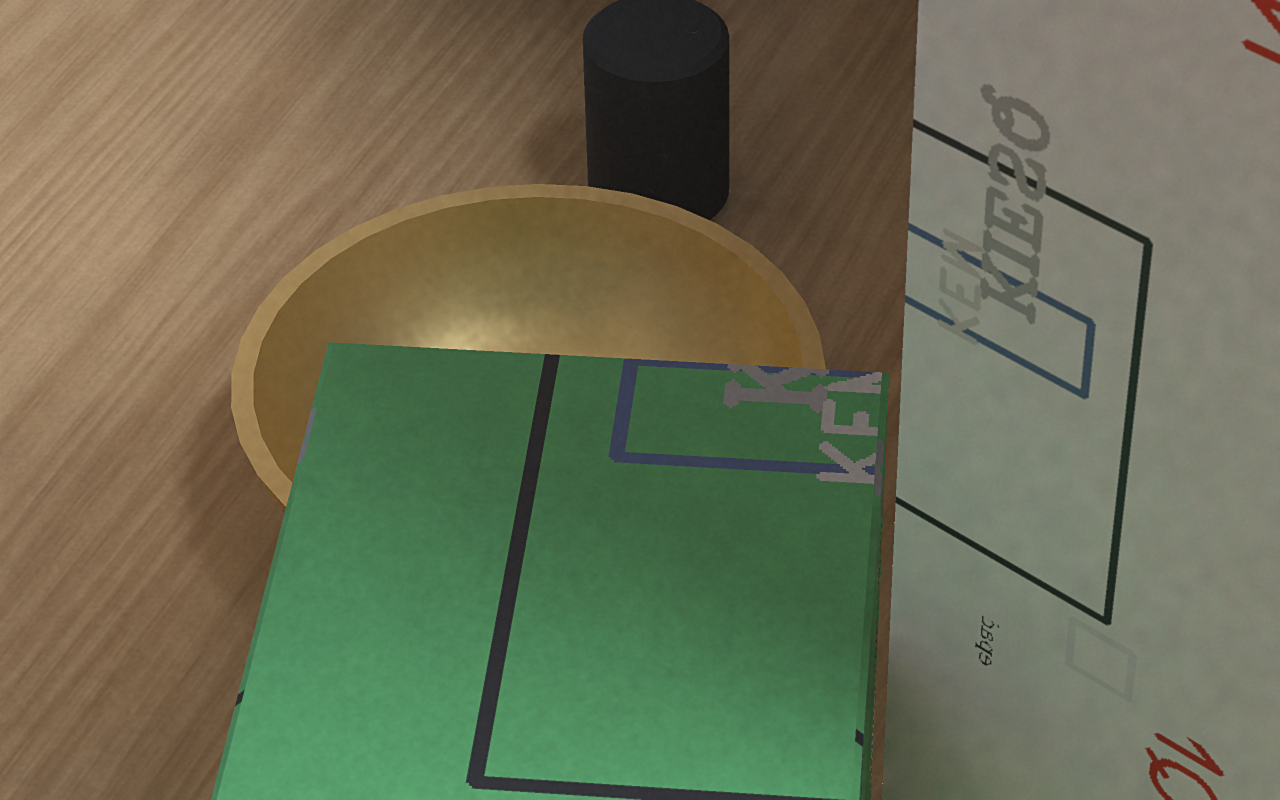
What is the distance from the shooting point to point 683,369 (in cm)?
37.8

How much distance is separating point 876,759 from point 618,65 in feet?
0.388

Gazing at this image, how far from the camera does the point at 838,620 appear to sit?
0.348 m

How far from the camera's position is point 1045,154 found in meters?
0.291

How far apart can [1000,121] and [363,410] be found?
105 mm

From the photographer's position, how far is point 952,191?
0.991 feet

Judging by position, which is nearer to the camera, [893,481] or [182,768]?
[182,768]

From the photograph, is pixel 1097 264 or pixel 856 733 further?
pixel 856 733

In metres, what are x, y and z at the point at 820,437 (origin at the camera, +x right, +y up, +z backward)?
(0.020, -0.004, -0.369)

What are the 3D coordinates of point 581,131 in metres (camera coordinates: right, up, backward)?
(-0.009, 0.043, -0.536)

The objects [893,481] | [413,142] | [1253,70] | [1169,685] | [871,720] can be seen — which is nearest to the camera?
[1253,70]

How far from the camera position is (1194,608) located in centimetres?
31.0

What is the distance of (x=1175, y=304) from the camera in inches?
11.41

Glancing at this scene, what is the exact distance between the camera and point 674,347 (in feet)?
1.585

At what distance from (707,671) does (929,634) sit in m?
0.023

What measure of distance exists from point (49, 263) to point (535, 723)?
20.0 cm

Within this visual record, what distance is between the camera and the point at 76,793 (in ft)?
1.427
